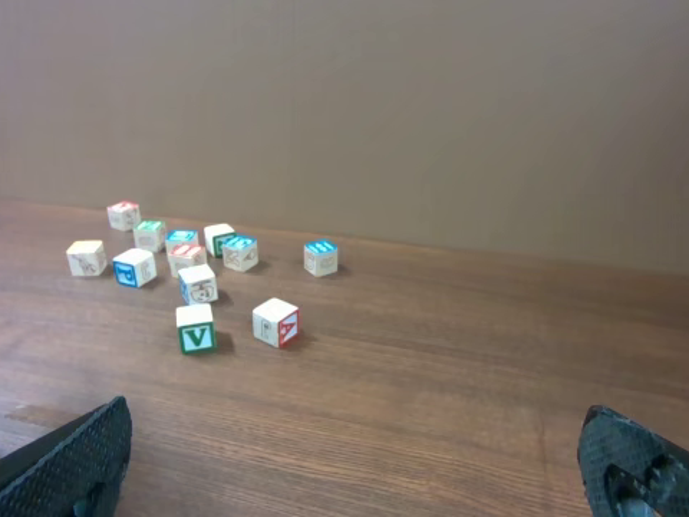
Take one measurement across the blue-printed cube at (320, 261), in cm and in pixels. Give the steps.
Actual size ≈ 4.1 cm
Endpoints: (320, 240), (320, 276)
Size in the image = 276 - 240 = 36 px
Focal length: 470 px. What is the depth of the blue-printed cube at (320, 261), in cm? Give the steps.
Depth = focal length * actual size / size in the image = 470 * 4.1 / 36 = 53.5 cm
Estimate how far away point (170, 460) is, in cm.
29.9
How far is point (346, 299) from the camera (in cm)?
48.5
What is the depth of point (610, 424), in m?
0.084
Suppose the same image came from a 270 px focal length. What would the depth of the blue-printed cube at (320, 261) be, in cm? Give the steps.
Depth = focal length * actual size / size in the image = 270 * 4.1 / 36 = 30.8 cm
